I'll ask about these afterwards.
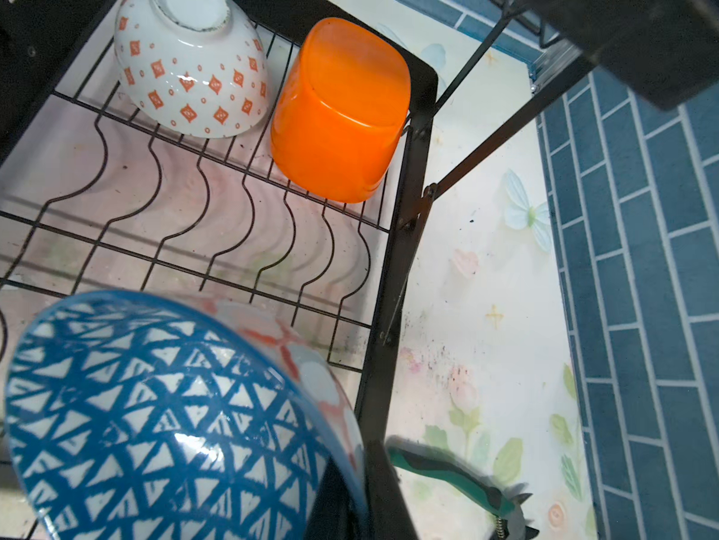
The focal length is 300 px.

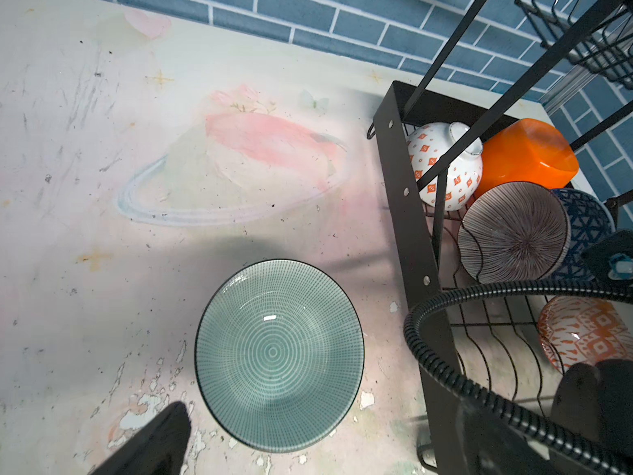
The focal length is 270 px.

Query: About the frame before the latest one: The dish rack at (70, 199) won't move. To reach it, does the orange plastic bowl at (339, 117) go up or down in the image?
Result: down
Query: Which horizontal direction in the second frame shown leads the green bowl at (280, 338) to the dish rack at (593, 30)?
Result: right
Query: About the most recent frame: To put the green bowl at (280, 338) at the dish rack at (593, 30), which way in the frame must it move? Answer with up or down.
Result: up
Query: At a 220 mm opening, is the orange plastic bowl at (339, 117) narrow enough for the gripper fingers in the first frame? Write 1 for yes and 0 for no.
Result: 1
